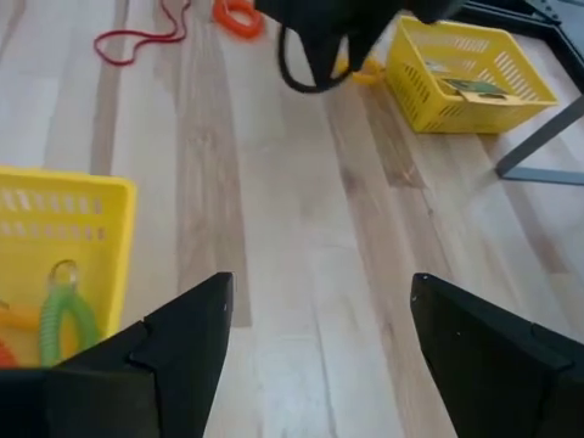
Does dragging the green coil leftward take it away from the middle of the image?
yes
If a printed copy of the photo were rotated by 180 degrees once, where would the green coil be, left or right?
right
